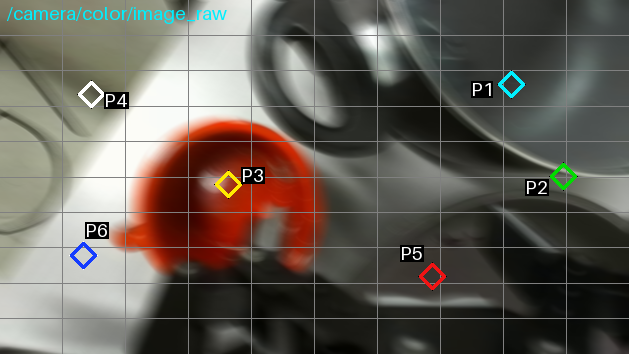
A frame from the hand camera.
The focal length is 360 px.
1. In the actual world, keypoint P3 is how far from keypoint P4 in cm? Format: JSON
{"estimate_cm": 109.8}
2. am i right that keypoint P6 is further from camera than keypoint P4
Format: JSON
{"estimate": false}
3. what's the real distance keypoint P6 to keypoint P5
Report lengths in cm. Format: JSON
{"estimate_cm": 25.2}
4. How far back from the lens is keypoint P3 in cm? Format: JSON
{"estimate_cm": 25.5}
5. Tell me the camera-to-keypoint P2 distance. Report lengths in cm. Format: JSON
{"estimate_cm": 30.8}
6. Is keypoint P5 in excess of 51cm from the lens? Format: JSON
{"estimate": false}
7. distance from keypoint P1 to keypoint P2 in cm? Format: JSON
{"estimate_cm": 9.2}
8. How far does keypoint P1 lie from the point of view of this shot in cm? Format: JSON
{"estimate_cm": 29.5}
